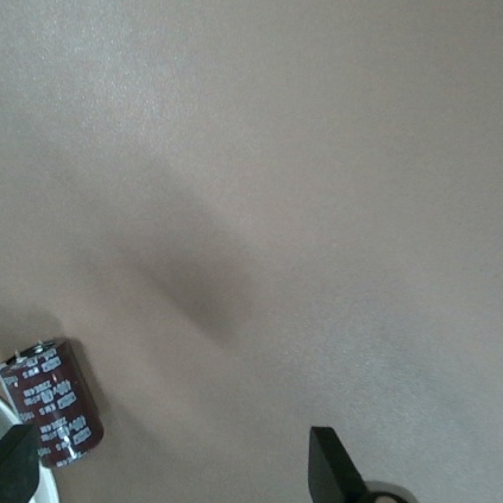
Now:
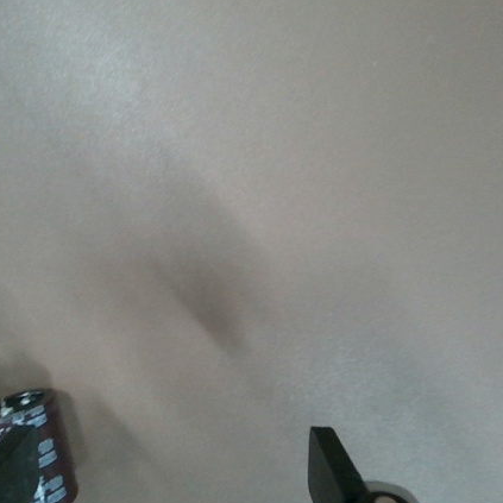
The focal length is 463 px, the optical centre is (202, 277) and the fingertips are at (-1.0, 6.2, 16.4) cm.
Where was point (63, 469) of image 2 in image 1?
[84, 410]
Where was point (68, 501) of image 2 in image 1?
[94, 441]
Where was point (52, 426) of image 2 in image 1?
[67, 368]
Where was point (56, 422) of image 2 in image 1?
[70, 365]
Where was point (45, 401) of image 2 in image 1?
[57, 346]
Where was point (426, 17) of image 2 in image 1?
out of view
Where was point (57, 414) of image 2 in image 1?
[70, 358]
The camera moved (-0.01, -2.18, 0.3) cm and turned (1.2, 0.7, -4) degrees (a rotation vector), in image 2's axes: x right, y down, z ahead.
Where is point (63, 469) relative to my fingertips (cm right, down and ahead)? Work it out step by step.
Match in image 1: (84, 410)
Lens distortion: small
Without the rotation = (84, 410) rotated by (-1.2, -0.7, 4) degrees = (68, 412)
Shift in y = 412 - 469 = -57 px
Pixels from centre = 412 - 277 = 135 px
Depth = (focal length * move down - pixels from centre * move ahead) / shift = (463 * (-2.18) - 135 * 0.3) / (-57) = (-1009.34 - 40.5) / (-57) = -1049.84 / (-57) = 18.4 cm
Right of the camera = (x - centre x) * depth / focal length = (63 - 202) * 18.4 / 463 = -5.5 cm
Down from the camera = (y - centre y) * depth / focal length = (469 - 277) * 18.4 / 463 = 7.6 cm
Offset = (right, down, depth) - fingertips = (-5.5, 7.6, 18.4) - (-1.0, 6.2, 16.4) = (-4.5, 1.4, 2.0) cm
Would the fingertips close on that exact spot? no
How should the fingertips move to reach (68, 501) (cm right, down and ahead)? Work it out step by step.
Match in image 1: (94, 441)
Lens distortion: small
Without the rotation = (94, 441) rotated by (-1.2, -0.7, 4) degrees = (76, 444)
Shift in y = 444 - 501 = -57 px
Pixels from centre = 444 - 277 = 167 px
Depth = (focal length * move down - pixels from centre * move ahead) / shift = (463 * (-2.18) - 167 * 0.3) / (-57) = (-1009.34 - 50.1) / (-57) = -1059.44 / (-57) = 18.6 cm
Right of the camera = (x - centre x) * depth / focal length = (68 - 202) * 18.6 / 463 = -5.4 cm
Down from the camera = (y - centre y) * depth / focal length = (501 - 277) * 18.6 / 463 = 9.0 cm
Offset = (right, down, depth) - fingertips = (-5.4, 9.0, 18.6) - (-1.0, 6.2, 16.4) = (-4.4, 2.8, 2.2) cm
Would the fingertips close on that exact spot? no
